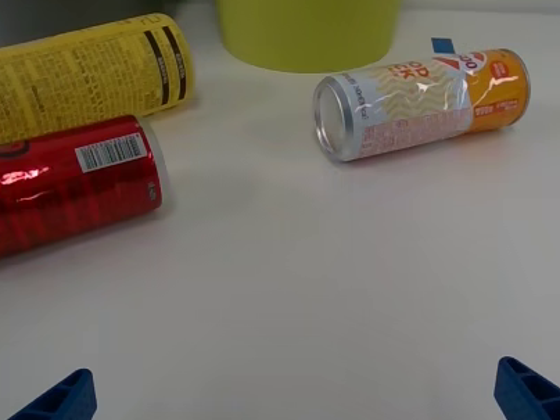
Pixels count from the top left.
Prompt: Measure the width of the orange-and-white can located at (x=420, y=103) from the image. Use meters. Leave out the unit.
Response: 0.050

Prompt: How far into the scene is the orange-and-white can located at (x=420, y=103), counting from the camera? Use meters. Leave out the unit.
Response: 0.324

Prompt: The yellow black-capped plastic bottle located at (x=78, y=78) is how far from the camera? Use meters. Leave out the unit.
Response: 0.328

Prompt: What's the z-distance of the red can located at (x=56, y=189) from the camera? Use meters. Leave out the unit.
Response: 0.254

Prompt: Give me a length estimate for the orange-and-white can located at (x=420, y=103). Use meters. Leave out the unit.
Response: 0.139

